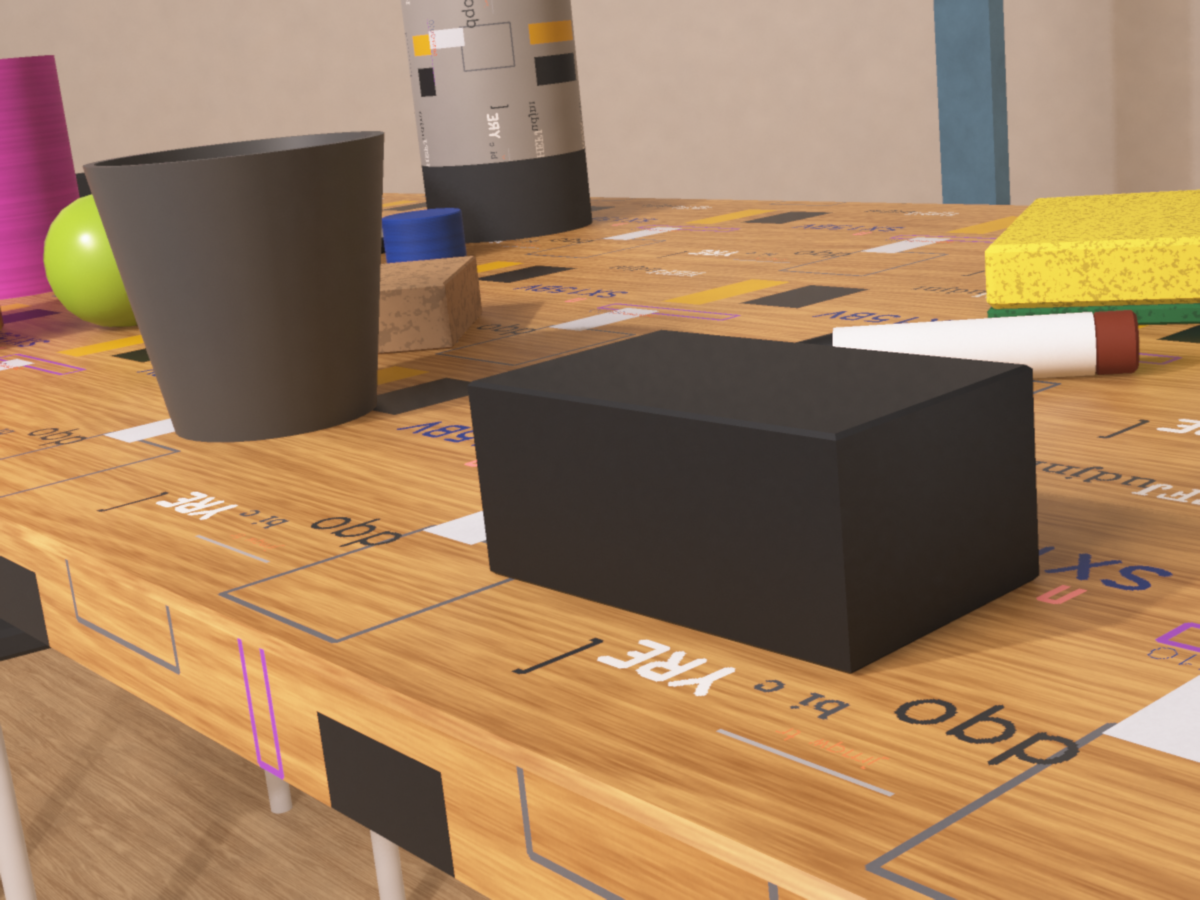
Depth reading at the cup seen at (x=253, y=278)?
0.431 m
Distance between pixel (x=618, y=607) and the box seen at (x=764, y=487) please
0.047 m
Which is nearer to the camera, would you say: the box seen at (x=764, y=487) or the cylinder seen at (x=424, y=235)?
the box
